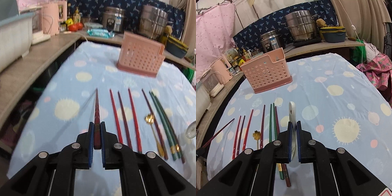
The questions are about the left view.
Who's closer to the camera, the round table at pixel column 65, row 81 or the gold flower-headed spoon at pixel column 150, row 119?
Answer:
The gold flower-headed spoon
Do you think the point at column 54, row 145 or the point at column 93, row 116 is closer to the camera?
Answer:
The point at column 54, row 145
i need the depth for the point at column 69, row 107
[metres]
Answer:
Approximately 0.258 m
what depth is the point at column 134, row 7 at
[metres]
Answer:
Approximately 0.844 m
Is the point at column 150, row 137 in excess of 0.1 m from the lens? Write 1 for yes and 0 for no.
Answer:
1
distance from camera to the point at column 146, row 147, in metres?
Answer:
Approximately 0.207 m
Estimate the camera's range to the point at column 12, row 93. [metres]
Answer:
Approximately 0.203 m
